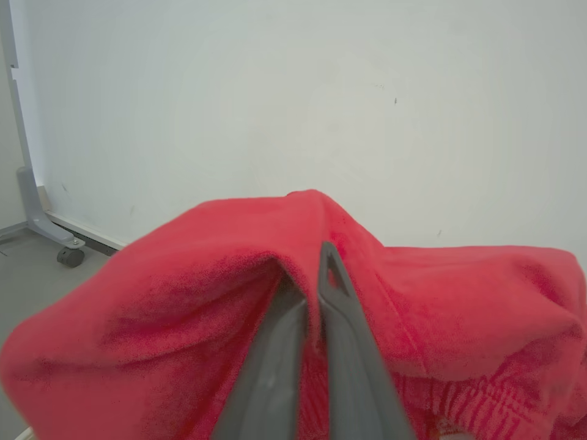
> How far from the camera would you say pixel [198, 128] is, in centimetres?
Depth: 68.3 centimetres.
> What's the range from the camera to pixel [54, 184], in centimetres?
95.2 centimetres, roughly.
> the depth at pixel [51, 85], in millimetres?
827 millimetres, roughly.
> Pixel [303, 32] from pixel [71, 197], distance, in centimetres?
I'd say 81.9 centimetres.
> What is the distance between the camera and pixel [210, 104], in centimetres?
Pixel [210, 104] sits about 65.2 centimetres away.
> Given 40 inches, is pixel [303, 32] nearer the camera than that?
Yes
